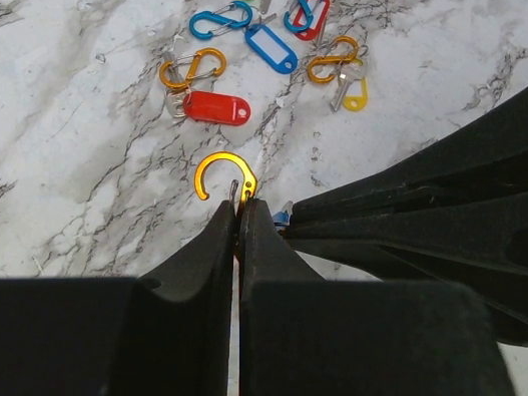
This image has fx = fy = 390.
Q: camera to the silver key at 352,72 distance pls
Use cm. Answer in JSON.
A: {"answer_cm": 31.2}
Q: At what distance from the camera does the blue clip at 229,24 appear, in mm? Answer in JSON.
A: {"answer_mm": 301}
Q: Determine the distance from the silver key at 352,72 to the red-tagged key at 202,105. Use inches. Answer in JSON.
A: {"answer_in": 4.8}
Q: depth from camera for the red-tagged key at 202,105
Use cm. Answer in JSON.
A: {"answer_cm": 27.9}
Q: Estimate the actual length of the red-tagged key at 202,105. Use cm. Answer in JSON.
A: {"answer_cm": 4.8}
